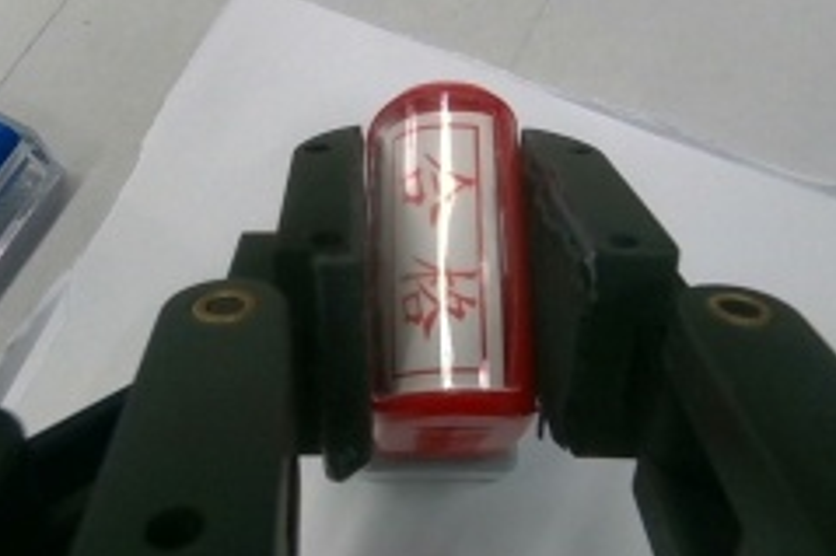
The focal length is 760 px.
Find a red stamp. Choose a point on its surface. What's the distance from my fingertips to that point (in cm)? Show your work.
Where the fingertips would meet: pixel (422, 236), depth ≈ 10.8 cm
Red stamp: pixel (442, 260), depth ≈ 10.2 cm
Ahead = object depth − fingertip depth = 10.2 − 10.8 = -0.6 cm
Right of the fingertips ≈ 0.2 cm
Down from the fingertips ≈ 0.3 cm
Total distance = √(ahead² + right² + down²) = √((-0.6)² + 0.2² + 0.3²) = 0.7 cm
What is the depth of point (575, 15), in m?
0.16
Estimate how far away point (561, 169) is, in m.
0.10
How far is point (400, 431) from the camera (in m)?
0.10
